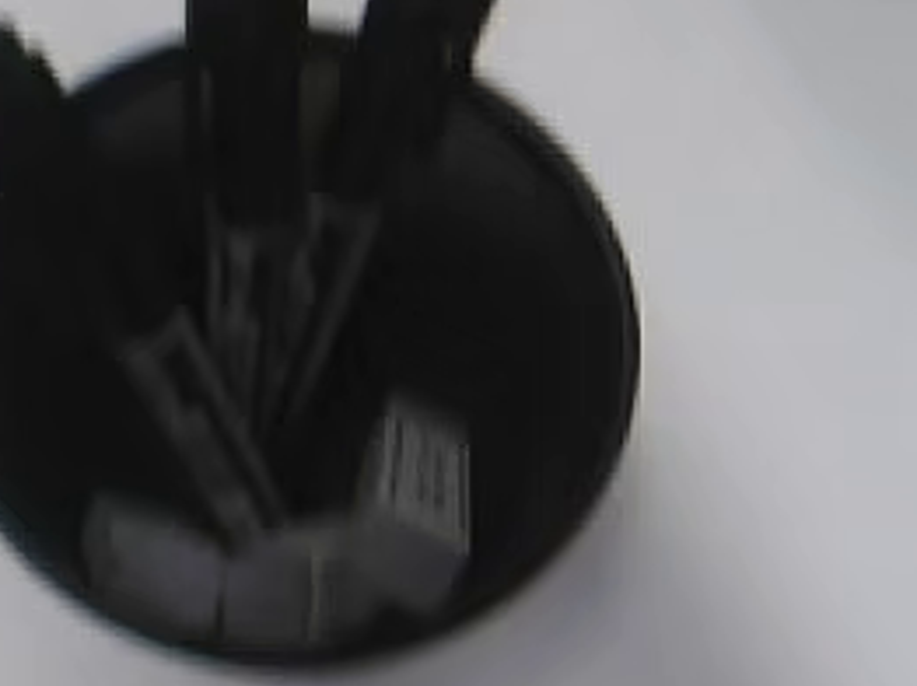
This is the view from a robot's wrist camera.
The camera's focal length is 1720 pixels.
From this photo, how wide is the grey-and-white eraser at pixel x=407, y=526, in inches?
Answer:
0.6 inches
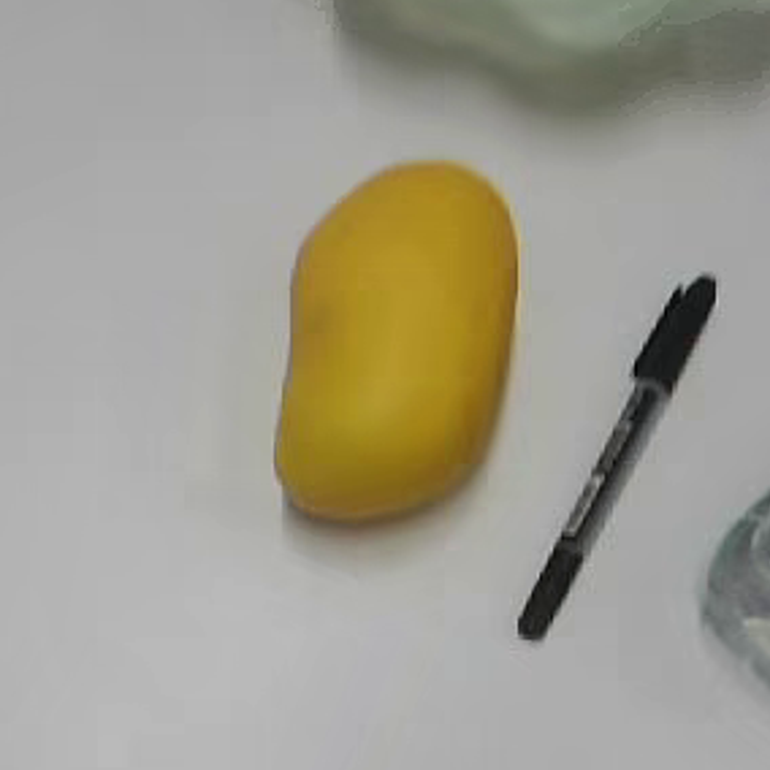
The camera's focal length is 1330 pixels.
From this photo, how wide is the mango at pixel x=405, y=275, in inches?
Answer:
2.4 inches
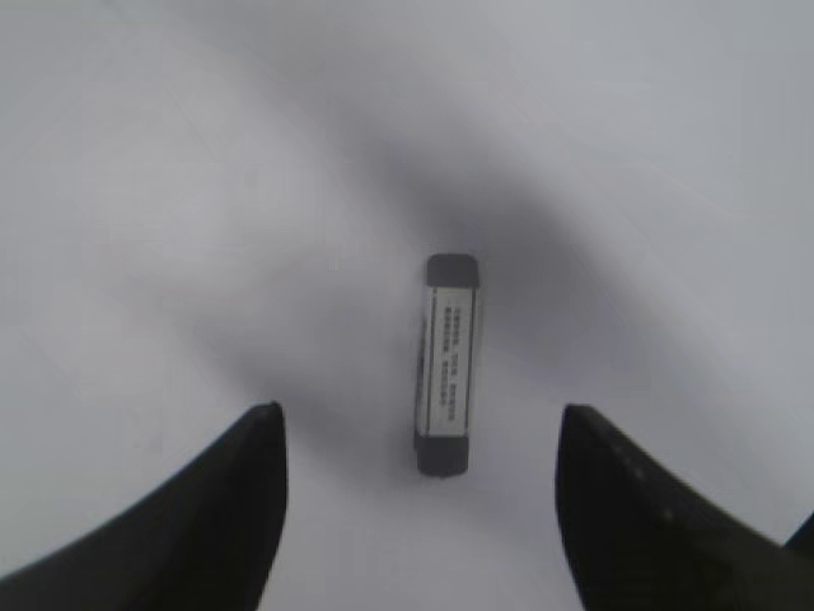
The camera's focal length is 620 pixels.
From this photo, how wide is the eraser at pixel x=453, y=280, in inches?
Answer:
0.6 inches
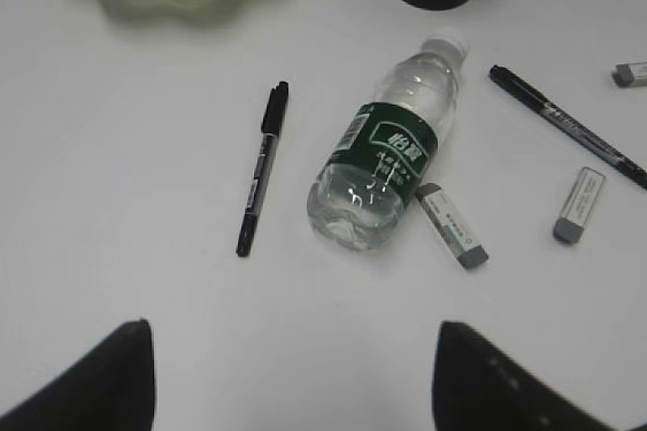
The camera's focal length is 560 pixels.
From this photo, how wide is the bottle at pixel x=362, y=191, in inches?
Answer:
2.1 inches
